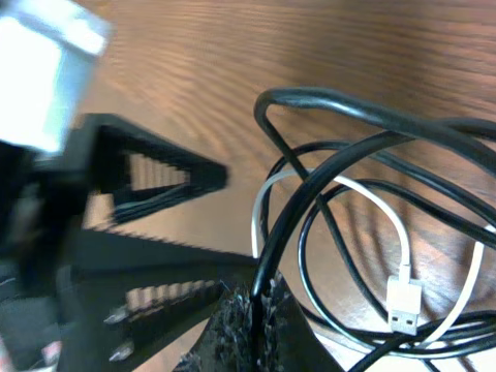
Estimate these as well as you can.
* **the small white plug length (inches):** 1.1
